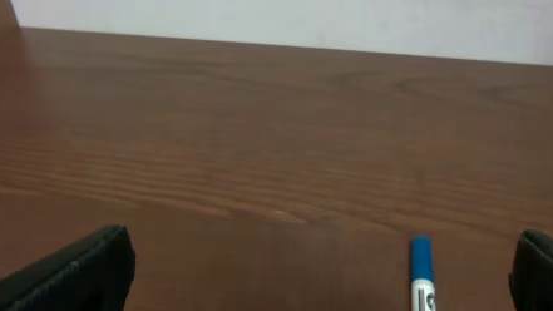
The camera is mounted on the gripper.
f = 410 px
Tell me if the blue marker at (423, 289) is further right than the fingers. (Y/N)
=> Y
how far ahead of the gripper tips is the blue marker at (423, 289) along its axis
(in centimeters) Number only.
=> 11.1
